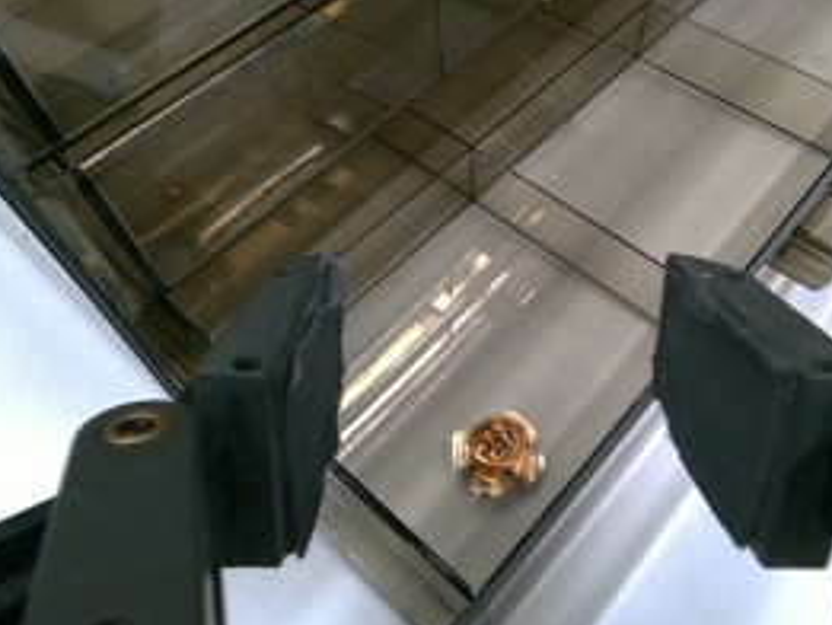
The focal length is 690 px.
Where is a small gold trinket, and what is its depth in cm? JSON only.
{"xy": [492, 448], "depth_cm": 13.4}
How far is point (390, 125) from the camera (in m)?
0.191
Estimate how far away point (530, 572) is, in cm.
12.6
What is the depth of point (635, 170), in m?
0.180
